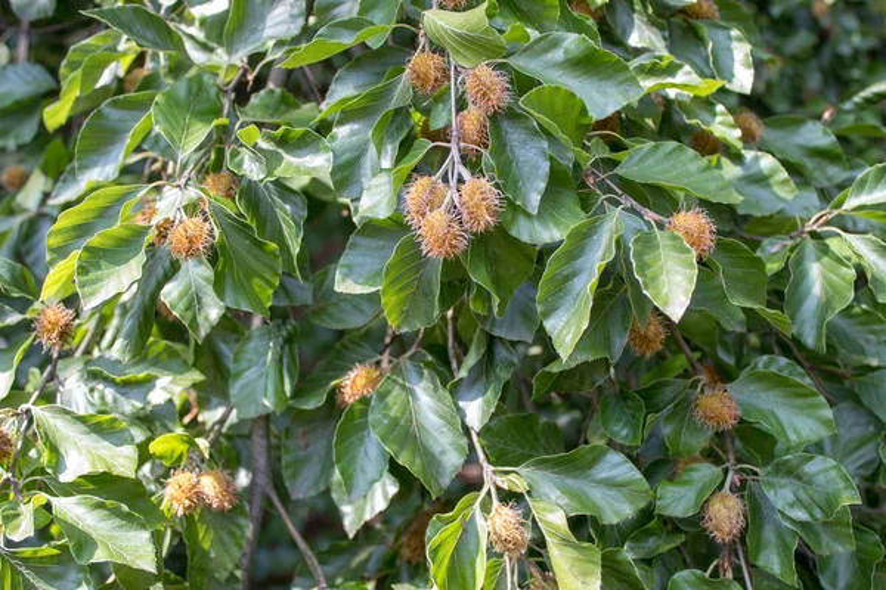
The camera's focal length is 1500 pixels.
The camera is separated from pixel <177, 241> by 31.6 in.
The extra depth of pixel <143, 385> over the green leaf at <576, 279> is 5.5 in.
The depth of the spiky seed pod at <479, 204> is 29.2 in.
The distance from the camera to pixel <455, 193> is 29.4 in.
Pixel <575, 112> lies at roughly 30.4 in from the camera.
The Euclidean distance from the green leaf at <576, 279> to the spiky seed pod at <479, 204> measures 2.4 in.
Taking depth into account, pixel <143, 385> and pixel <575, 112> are 11.9 in apart.
